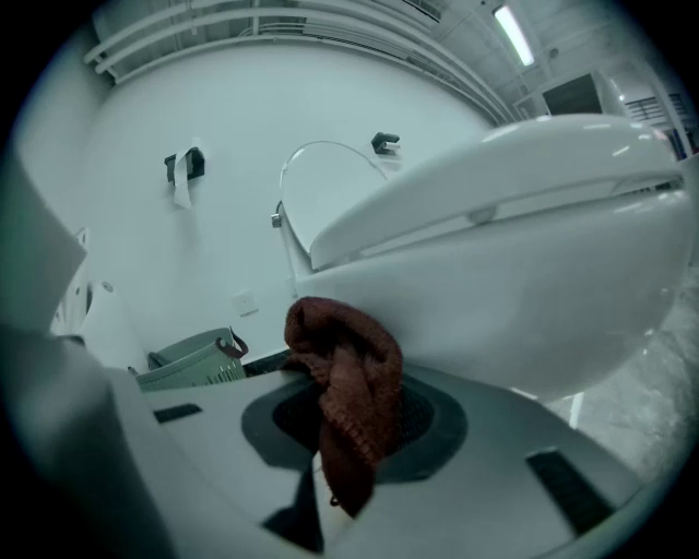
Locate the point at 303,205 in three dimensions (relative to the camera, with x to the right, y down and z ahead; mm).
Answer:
(-132, -184, 395)

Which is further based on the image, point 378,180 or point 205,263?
point 205,263

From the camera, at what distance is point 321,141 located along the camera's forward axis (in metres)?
0.47

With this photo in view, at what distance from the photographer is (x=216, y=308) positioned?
59.1 cm

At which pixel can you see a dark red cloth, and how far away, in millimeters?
(347, 382), 65 millimeters

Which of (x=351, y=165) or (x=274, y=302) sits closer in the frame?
(x=351, y=165)

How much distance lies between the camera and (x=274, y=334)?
687 mm

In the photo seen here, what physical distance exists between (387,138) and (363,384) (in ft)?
3.94

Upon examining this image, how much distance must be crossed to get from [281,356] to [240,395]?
752 millimetres

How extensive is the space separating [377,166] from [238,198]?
618mm

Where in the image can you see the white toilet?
(525, 295)

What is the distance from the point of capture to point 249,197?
640 millimetres

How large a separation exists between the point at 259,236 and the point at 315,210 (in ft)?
1.35

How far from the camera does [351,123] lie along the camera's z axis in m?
0.83

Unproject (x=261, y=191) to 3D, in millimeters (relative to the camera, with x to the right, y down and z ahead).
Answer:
(-432, -400, 659)

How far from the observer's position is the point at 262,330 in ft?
2.19

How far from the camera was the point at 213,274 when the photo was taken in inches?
23.09

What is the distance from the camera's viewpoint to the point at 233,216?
0.61 meters

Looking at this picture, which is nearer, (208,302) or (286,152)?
(208,302)
